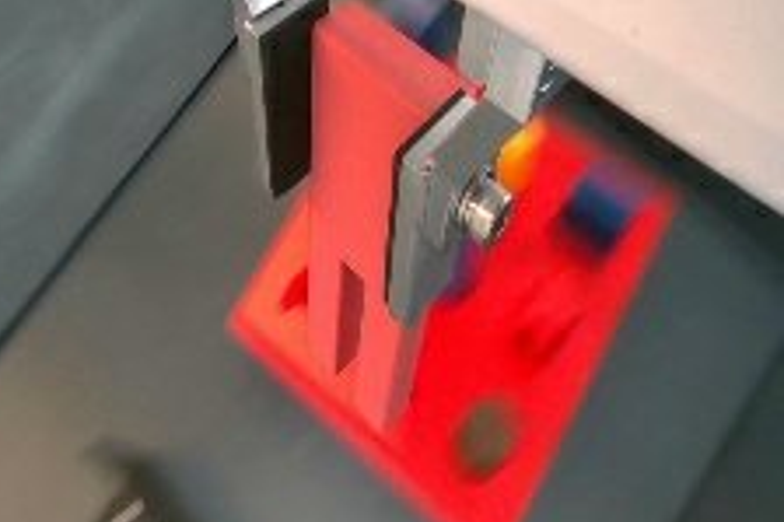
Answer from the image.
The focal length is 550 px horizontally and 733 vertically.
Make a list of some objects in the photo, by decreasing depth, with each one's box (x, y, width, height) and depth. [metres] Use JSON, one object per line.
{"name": "blue block", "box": [564, 165, 84, 87], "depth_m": 0.343}
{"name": "brown round object", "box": [455, 399, 63, 81], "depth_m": 0.323}

